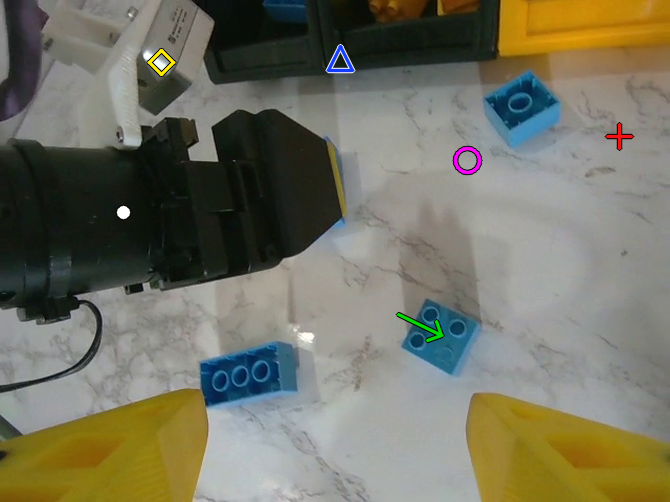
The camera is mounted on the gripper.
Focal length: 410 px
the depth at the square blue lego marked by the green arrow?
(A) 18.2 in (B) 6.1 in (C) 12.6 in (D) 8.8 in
D
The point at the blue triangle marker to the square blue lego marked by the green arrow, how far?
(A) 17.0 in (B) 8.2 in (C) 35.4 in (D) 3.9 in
B
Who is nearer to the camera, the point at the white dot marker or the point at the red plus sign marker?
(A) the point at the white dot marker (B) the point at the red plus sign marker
A
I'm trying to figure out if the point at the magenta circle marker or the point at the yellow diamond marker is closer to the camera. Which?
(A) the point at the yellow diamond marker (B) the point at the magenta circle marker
A
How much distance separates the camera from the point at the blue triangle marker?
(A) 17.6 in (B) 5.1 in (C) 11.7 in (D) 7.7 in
C
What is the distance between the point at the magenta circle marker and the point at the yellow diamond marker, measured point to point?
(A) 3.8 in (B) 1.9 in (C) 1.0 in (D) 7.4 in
D
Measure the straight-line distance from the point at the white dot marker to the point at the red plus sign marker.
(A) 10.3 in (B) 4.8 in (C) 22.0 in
A
